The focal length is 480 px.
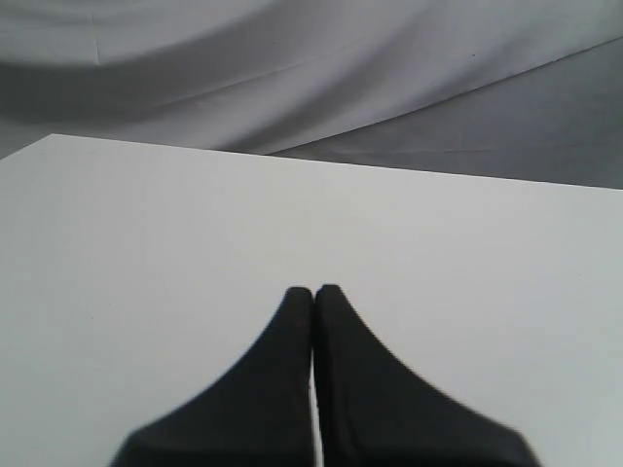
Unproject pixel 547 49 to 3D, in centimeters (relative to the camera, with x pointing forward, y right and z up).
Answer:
(105.3, 51.7, 35.4)

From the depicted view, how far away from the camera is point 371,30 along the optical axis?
103.4 centimetres

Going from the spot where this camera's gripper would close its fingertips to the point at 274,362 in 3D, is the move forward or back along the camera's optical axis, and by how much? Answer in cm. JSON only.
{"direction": "back", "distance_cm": 4.0}

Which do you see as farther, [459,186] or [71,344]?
[459,186]

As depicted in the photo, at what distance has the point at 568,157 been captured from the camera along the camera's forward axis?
46.32 inches

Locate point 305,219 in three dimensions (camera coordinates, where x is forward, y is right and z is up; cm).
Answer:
(57.2, -0.6, -0.9)

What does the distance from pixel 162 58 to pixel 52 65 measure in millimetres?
259

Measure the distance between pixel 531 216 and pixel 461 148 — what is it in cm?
62.2

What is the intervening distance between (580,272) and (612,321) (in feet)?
0.244

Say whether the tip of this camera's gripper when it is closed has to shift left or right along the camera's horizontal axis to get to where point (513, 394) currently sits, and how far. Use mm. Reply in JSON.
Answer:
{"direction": "right", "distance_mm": 144}

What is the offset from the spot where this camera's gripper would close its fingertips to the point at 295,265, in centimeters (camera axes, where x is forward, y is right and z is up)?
(36.8, -1.6, -2.3)

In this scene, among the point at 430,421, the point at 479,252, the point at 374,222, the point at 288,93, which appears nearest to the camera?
the point at 430,421

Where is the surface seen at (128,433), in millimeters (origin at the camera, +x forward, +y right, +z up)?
(318, -119, -146)

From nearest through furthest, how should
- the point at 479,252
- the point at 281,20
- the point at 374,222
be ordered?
the point at 479,252
the point at 374,222
the point at 281,20

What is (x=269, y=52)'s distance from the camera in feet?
3.504

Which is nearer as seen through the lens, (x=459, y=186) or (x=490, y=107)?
(x=459, y=186)

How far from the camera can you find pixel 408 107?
1133 millimetres

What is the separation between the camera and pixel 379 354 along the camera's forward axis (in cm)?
8.3

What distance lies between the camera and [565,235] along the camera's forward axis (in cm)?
54.8

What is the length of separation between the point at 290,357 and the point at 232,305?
0.361m

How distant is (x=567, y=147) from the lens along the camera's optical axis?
3.824 ft

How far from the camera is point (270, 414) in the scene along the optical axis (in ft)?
0.207

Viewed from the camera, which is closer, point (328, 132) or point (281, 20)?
point (281, 20)

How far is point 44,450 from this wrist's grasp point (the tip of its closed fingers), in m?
0.279

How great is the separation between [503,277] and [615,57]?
851mm

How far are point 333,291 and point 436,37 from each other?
1.047 metres

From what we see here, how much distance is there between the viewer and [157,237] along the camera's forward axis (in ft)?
1.734
